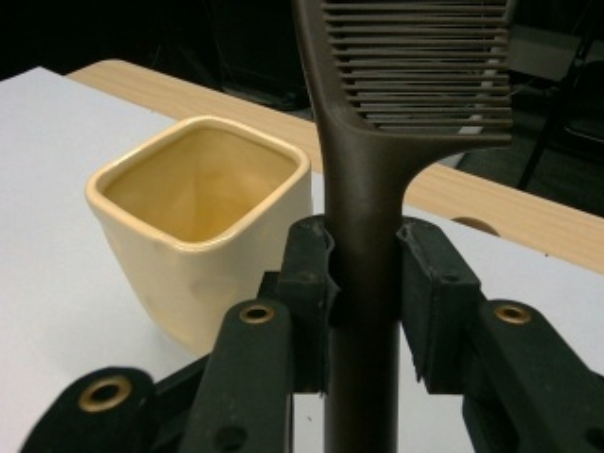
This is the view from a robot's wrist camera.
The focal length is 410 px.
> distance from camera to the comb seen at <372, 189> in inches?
3.0
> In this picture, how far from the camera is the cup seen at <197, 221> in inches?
10.1
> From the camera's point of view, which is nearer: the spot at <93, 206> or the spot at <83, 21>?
spot at <93, 206>
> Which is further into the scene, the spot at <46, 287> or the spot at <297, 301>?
spot at <46, 287>
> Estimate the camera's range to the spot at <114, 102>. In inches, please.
18.1
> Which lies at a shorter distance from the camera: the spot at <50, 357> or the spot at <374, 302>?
spot at <374, 302>
